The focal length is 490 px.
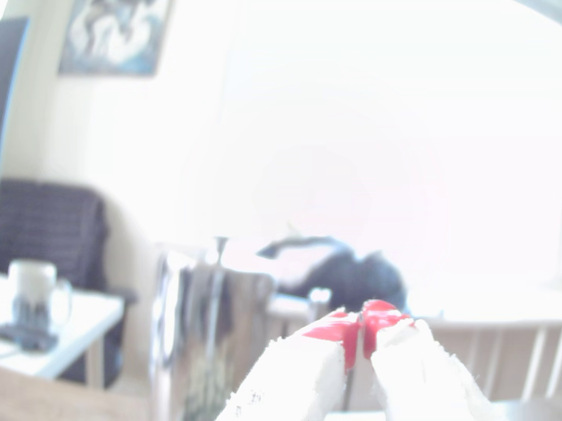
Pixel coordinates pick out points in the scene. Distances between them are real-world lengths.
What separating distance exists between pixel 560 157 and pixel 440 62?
539mm

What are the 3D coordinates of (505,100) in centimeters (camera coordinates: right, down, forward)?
(67.0, -33.9, 129.2)

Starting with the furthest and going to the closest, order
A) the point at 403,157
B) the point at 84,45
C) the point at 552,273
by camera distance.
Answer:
the point at 552,273
the point at 403,157
the point at 84,45

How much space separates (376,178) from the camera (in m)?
1.225

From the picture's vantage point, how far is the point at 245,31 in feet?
3.689

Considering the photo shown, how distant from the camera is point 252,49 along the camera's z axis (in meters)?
1.131

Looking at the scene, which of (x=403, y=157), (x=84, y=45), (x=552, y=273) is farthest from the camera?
(x=552, y=273)

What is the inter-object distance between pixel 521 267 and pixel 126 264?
45.23 inches

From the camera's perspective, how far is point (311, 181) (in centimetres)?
118.9

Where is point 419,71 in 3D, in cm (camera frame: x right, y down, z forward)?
(37.2, -38.4, 122.7)

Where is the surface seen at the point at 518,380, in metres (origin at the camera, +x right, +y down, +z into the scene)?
(0.742, 0.544, 1.284)

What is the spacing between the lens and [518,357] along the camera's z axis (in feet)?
4.177

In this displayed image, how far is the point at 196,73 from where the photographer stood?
1.103 metres

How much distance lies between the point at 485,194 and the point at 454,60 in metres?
0.405

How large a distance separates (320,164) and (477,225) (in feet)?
1.645

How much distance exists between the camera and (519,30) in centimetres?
128.7

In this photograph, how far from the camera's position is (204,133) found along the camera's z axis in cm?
112.2

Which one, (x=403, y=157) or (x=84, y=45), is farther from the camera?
(x=403, y=157)

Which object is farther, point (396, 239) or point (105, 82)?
point (396, 239)

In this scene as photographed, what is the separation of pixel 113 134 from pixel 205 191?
10.65 inches

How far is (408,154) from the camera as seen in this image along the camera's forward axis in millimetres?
1238

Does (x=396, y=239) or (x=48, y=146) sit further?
(x=396, y=239)

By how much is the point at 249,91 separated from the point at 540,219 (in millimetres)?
974
